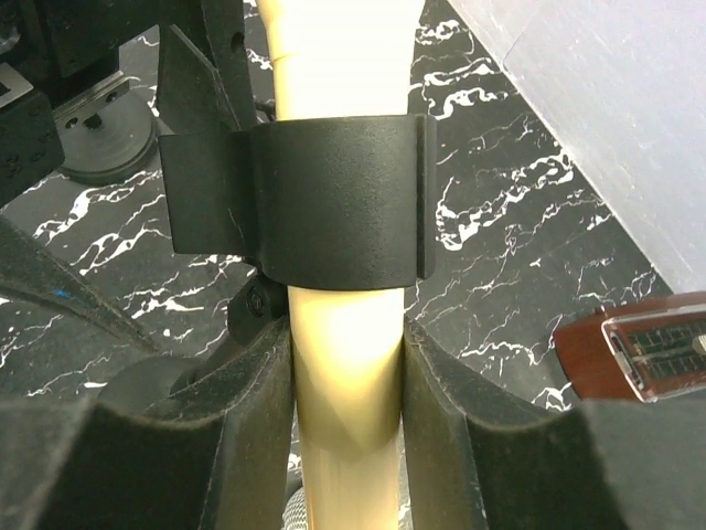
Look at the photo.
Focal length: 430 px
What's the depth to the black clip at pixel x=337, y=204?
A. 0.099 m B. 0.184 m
A
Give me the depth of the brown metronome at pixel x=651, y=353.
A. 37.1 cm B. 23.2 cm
A
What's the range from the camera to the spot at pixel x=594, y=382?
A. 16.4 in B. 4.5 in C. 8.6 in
A
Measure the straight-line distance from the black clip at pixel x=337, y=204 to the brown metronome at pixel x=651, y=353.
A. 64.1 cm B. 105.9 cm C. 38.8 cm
C
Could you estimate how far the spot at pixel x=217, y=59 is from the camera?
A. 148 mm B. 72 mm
A
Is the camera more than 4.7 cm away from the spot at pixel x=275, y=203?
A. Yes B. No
A
